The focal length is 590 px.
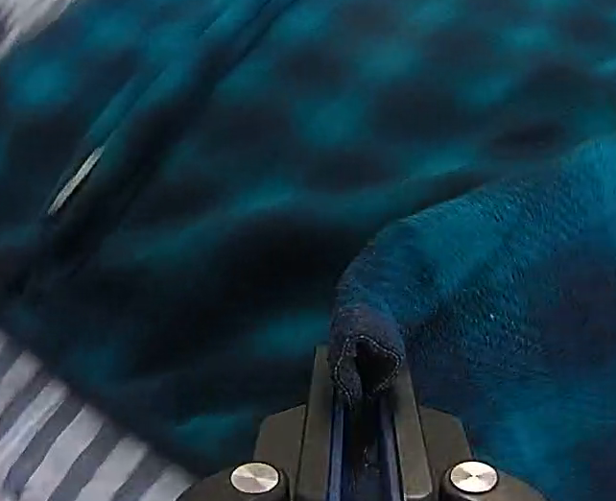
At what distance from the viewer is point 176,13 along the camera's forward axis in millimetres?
310

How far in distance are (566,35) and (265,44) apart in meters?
0.165

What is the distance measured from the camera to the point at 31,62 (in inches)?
11.54

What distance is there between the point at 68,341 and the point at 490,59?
24.1 cm

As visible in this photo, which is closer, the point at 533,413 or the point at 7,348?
the point at 533,413

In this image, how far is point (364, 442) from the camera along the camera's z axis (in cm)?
10.0

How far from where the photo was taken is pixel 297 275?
0.745ft

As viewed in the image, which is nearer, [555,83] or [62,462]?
[62,462]

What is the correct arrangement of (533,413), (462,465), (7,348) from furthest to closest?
(7,348) > (533,413) > (462,465)

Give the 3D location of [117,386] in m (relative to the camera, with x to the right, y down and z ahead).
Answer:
(-0.073, 0.053, 0.216)

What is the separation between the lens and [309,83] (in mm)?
284

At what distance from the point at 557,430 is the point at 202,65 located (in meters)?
0.233

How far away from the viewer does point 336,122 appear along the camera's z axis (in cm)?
26.9

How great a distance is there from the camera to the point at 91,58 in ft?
0.963

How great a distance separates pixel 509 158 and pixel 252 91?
12.7cm

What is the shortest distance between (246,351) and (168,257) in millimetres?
53

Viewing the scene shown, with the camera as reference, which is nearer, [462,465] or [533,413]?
[462,465]

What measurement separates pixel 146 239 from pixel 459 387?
14.2 cm

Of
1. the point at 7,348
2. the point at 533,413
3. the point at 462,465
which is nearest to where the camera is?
the point at 462,465

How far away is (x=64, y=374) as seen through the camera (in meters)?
0.222

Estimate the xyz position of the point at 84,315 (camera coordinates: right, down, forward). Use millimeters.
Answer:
(-92, 28, 233)

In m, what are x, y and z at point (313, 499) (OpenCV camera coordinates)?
(0.000, 0.034, 0.076)

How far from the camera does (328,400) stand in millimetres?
97
